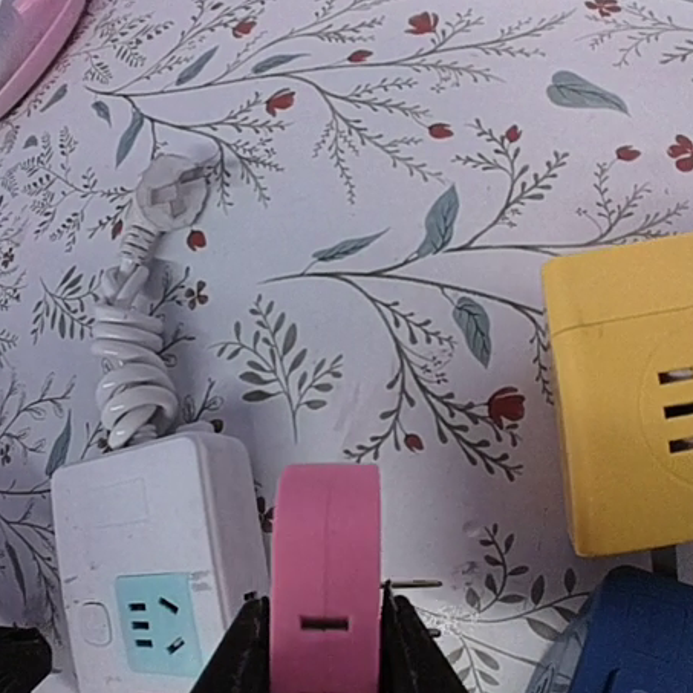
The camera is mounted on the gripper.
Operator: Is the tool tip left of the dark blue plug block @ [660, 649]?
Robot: Yes.
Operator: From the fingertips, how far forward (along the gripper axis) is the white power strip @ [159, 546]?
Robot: I'd say 0.049 metres.
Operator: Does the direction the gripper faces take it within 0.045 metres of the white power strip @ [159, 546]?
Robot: No.
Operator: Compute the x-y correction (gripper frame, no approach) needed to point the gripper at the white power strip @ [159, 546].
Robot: Shift 0.051 metres left and 0.033 metres down.
